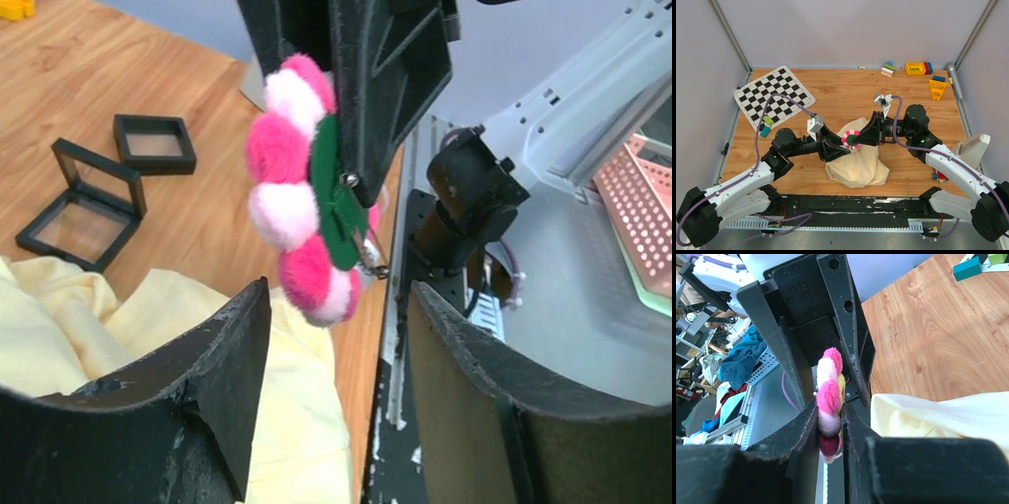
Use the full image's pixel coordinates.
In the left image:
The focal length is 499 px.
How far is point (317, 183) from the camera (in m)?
0.116
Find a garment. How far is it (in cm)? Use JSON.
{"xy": [8, 320], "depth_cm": 25.0}
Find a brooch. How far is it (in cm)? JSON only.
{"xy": [302, 199], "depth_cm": 10.8}
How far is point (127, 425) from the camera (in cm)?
4.8
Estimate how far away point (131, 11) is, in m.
0.735
